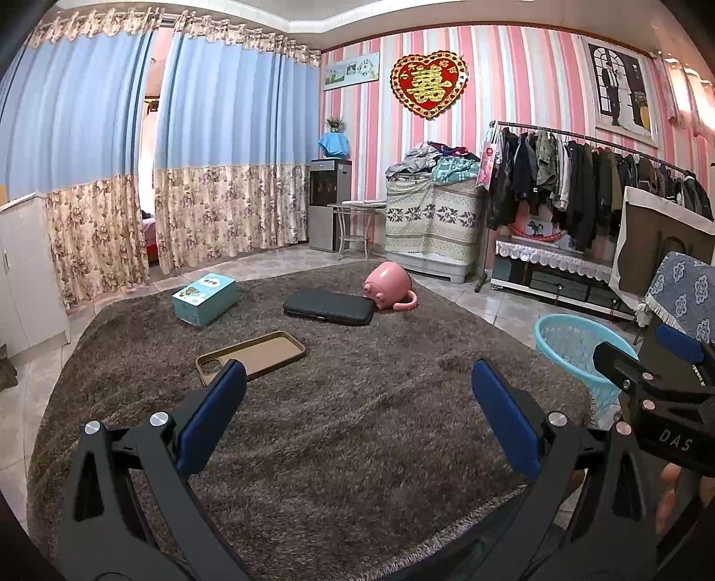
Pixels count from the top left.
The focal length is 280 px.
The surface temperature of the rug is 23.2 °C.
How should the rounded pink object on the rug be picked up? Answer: Grip it gently around its body.
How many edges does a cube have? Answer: A cube has twelve edges.
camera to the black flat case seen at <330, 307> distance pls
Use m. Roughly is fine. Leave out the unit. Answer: 0.5
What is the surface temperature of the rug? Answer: 23.2 °C
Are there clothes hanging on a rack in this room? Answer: Yes, a row of clothes hangs on a rack by the wall.
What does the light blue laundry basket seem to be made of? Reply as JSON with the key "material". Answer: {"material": "plastic"}
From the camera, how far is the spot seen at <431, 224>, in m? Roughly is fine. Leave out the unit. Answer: 2.1
